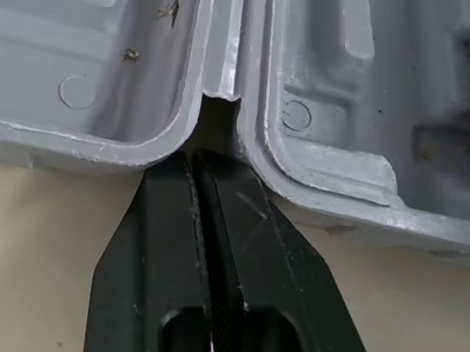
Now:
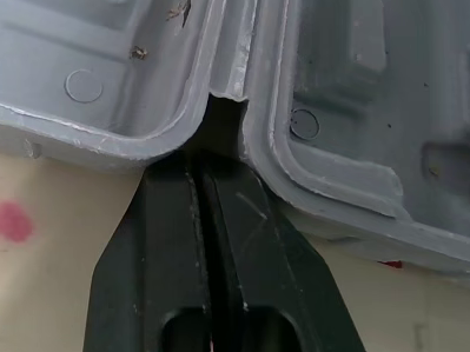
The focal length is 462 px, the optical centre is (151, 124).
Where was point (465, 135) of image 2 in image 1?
moved
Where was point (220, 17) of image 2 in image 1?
moved
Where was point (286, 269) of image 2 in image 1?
on the gripper
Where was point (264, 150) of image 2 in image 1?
moved
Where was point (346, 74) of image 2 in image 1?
moved
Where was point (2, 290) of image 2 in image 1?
hidden
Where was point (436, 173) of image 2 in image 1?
moved
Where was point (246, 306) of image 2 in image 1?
on the gripper
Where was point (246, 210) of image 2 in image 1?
on the gripper
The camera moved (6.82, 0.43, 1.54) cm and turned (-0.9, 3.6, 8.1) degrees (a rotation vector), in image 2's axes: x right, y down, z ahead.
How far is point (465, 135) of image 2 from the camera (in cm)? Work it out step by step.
Match in image 1: it moved, so can't triangulate
Depth ≈ 10.7 cm
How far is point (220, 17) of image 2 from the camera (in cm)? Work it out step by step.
Match in image 1: it moved, so can't triangulate
Depth ≈ 9.0 cm
